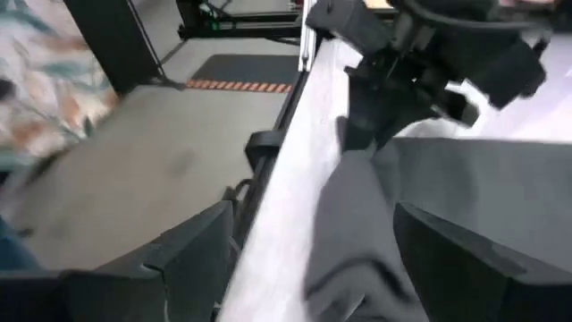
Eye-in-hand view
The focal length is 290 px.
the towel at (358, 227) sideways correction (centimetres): 4.7 right
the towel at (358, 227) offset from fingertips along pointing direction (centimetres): 10.5
